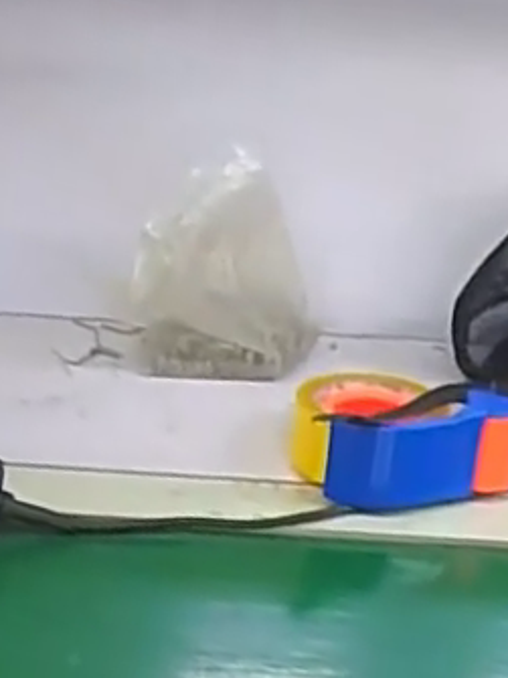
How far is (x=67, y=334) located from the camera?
96.3 cm

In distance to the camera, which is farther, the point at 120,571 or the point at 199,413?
the point at 199,413

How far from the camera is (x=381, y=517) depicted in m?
0.79

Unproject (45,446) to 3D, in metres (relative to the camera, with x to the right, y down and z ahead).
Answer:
(-0.149, 0.077, 0.814)

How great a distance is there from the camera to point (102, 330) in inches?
38.50

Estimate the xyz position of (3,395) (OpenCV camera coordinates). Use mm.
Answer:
(-191, 42, 862)

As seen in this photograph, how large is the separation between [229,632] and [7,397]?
243 millimetres

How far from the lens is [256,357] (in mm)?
924

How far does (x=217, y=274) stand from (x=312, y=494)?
0.640 feet

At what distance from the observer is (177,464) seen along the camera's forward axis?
0.86m

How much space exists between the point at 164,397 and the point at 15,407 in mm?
121

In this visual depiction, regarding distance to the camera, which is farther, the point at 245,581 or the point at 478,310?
the point at 478,310

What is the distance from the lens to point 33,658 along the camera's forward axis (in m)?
0.79

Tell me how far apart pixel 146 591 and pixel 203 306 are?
8.71 inches

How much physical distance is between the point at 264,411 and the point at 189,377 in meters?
0.07

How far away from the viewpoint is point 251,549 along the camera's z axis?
0.82 metres

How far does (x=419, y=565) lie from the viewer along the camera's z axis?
0.83 m

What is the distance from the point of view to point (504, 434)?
0.79 metres

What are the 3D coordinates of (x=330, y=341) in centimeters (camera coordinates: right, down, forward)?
(6.6, 0.3, 100.9)

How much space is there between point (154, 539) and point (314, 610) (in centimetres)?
13.0
